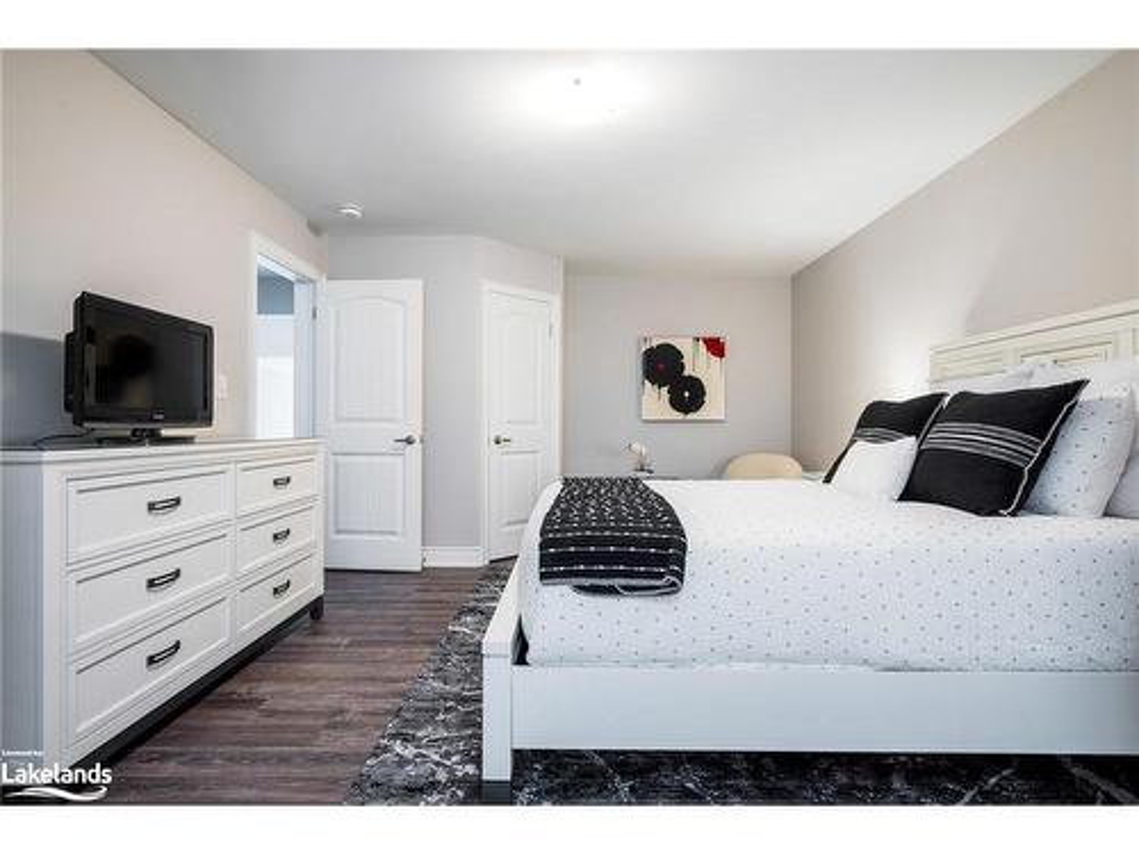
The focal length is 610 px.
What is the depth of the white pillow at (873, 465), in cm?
235.4
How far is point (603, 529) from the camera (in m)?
1.515
